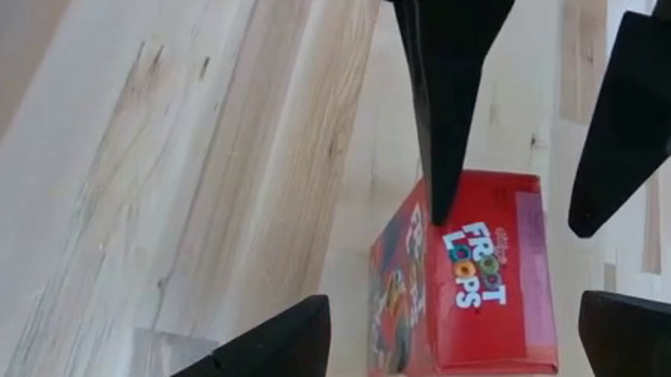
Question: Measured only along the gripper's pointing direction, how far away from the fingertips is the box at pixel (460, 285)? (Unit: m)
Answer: It's 0.048 metres.

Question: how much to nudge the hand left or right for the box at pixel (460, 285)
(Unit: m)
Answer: 0.006 metres to the right, approximately.

